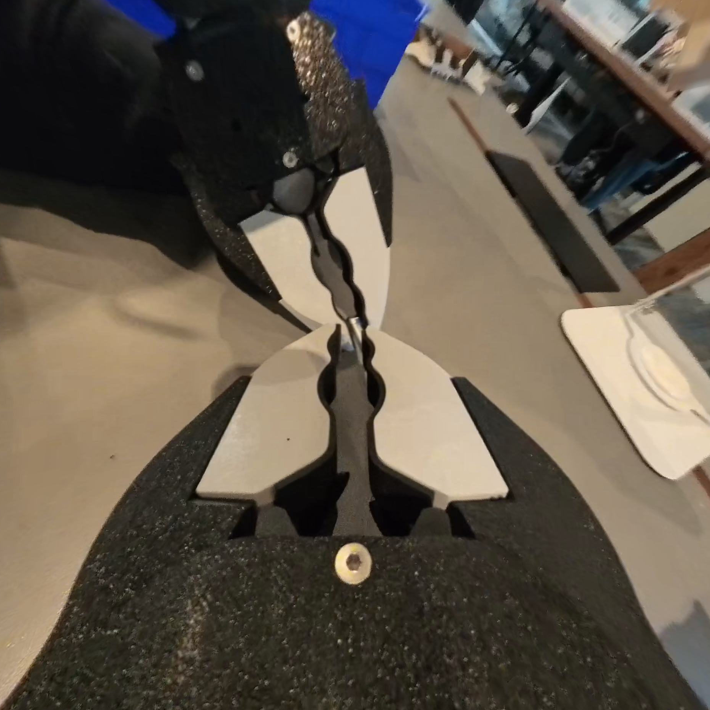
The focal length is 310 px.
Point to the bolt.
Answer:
(356, 331)

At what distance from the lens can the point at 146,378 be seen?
0.475 feet

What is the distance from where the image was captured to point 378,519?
156 millimetres

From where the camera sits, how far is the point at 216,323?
171 millimetres

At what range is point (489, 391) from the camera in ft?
0.746

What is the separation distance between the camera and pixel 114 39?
13.7 cm

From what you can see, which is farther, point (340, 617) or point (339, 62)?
point (339, 62)

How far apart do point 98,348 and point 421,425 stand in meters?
0.153

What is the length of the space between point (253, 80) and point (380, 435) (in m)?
0.140

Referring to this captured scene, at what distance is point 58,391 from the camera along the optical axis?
0.130 metres

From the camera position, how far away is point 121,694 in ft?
0.121

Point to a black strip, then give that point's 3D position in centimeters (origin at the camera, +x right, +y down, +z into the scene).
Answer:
[550,220], at (26.6, -18.4, 41.7)

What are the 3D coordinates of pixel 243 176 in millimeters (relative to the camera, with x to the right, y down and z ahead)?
(-47, -76, 129)

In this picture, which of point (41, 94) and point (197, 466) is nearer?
point (197, 466)

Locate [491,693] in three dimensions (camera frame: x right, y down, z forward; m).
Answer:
(0.016, 0.041, 0.037)

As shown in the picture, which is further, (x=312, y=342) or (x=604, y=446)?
(x=604, y=446)

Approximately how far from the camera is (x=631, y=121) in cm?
124.6

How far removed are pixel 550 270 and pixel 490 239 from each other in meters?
0.085

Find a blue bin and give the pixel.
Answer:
(367,38)

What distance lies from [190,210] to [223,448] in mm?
188
